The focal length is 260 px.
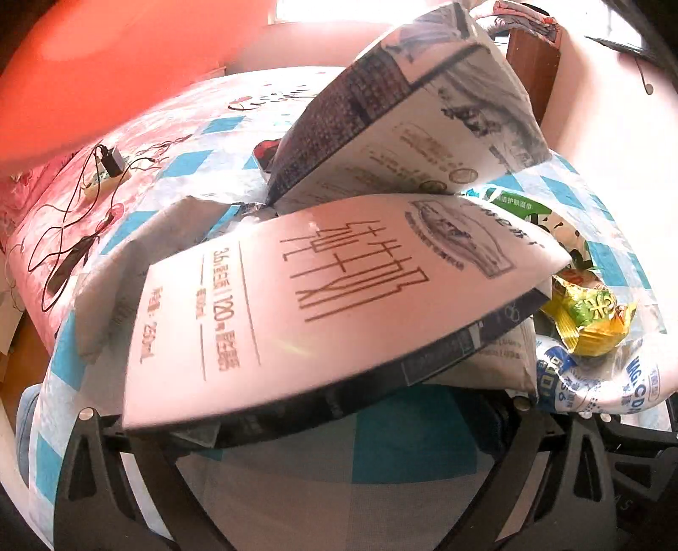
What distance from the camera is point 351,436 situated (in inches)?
3.71

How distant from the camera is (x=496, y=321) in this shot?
0.221 feet

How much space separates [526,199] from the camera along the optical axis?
11.6cm

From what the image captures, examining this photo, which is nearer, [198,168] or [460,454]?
[460,454]

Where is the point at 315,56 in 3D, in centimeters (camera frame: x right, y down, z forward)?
(-18.3, -203.4, 175.7)

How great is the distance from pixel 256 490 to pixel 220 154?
0.29 meters

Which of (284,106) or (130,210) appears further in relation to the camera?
(284,106)

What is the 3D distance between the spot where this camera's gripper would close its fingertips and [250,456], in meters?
0.07

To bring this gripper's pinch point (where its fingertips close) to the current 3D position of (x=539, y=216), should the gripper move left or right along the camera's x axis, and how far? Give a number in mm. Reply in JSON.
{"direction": "right", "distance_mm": 119}

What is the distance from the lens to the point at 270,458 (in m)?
0.09

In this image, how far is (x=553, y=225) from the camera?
11.0cm

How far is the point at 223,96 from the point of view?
0.79 m

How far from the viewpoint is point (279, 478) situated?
0.08 metres

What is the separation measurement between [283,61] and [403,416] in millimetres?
2782

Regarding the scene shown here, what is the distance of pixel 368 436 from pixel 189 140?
384 millimetres

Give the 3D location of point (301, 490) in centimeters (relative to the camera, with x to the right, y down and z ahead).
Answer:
(-1.4, 8.8, 7.9)

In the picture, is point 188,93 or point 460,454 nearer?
point 460,454

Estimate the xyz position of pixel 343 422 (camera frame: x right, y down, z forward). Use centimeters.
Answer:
(0.4, 6.2, 9.8)

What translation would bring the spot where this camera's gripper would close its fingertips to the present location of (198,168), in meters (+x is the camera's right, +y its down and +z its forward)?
(-0.144, -0.149, 0.099)

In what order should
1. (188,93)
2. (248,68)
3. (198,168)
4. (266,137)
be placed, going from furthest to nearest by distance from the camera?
(248,68) > (188,93) > (266,137) > (198,168)

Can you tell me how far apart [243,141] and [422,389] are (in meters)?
0.30

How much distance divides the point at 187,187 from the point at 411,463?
0.27 m

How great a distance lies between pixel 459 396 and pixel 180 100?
150.5 cm

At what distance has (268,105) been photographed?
601mm

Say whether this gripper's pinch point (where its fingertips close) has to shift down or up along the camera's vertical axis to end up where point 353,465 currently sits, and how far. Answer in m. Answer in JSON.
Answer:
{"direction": "down", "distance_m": 0.043}

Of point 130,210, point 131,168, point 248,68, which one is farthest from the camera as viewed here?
point 248,68

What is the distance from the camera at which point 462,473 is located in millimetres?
79
